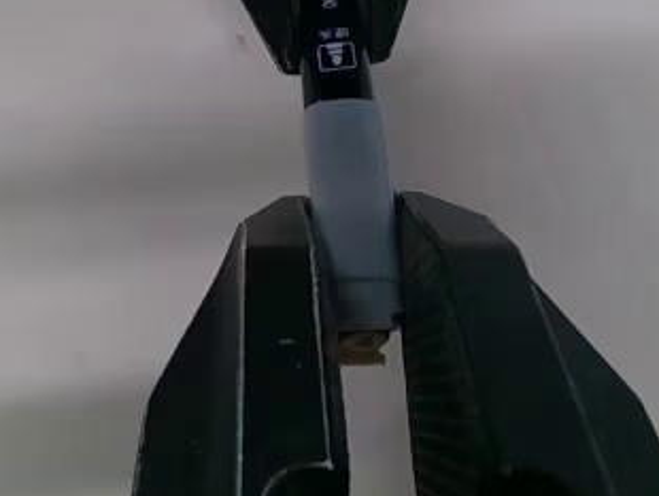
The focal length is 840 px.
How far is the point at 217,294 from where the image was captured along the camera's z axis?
0.075 m

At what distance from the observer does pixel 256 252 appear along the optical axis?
7.9 centimetres

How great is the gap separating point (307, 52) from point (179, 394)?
54mm

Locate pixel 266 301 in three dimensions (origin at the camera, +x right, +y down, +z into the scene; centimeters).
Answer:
(-0.6, 0.5, 7.3)

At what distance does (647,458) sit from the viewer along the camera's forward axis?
0.217 feet

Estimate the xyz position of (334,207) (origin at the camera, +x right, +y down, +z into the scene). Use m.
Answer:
(0.000, -0.005, 0.095)

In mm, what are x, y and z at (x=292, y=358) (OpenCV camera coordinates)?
(-3, 9, 68)

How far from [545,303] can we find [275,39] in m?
0.052

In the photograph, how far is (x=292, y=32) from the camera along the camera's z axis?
0.107m

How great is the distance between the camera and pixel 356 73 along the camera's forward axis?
10.3cm

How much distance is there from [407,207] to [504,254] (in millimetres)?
17

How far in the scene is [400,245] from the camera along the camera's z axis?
0.094m

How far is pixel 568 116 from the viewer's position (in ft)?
0.538

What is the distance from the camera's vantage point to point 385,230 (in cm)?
9.5

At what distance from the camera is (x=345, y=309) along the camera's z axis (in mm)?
91
